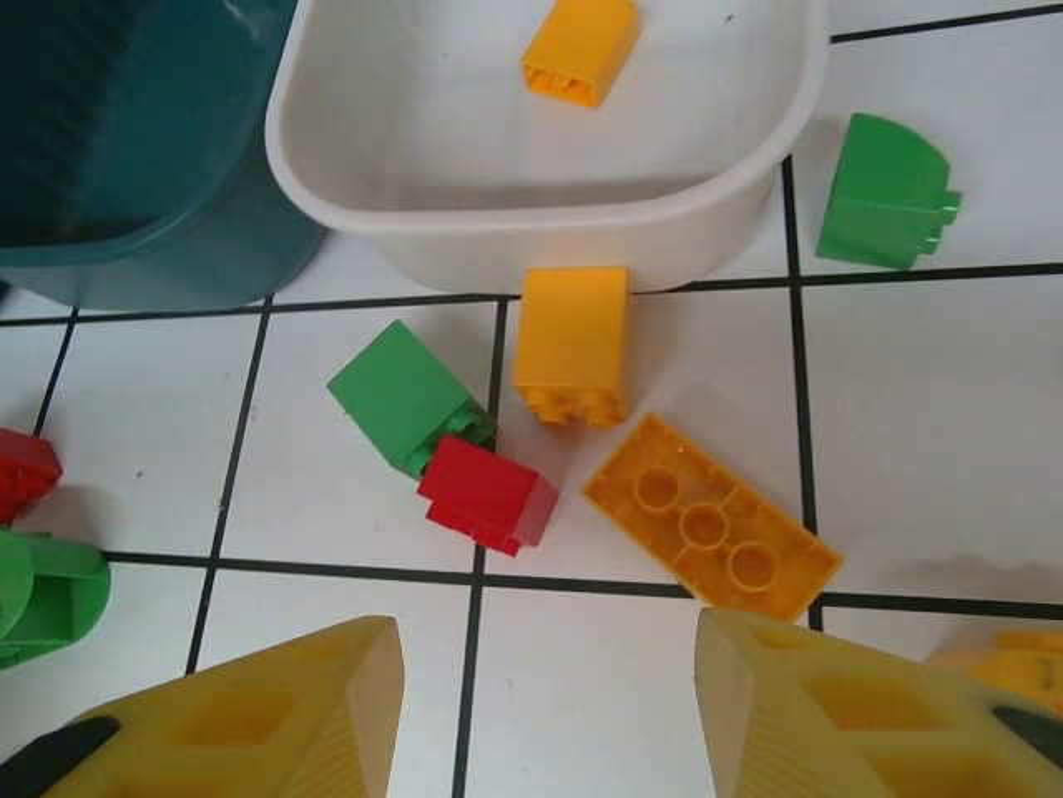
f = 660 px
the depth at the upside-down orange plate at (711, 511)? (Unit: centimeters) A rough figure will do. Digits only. 18
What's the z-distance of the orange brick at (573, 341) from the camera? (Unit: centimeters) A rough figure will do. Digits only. 19
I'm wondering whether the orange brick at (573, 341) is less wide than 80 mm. Yes.
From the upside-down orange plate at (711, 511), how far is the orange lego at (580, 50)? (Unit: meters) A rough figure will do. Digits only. 0.18
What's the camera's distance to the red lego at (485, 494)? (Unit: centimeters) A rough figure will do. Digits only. 18
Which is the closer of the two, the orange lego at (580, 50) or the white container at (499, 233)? white container
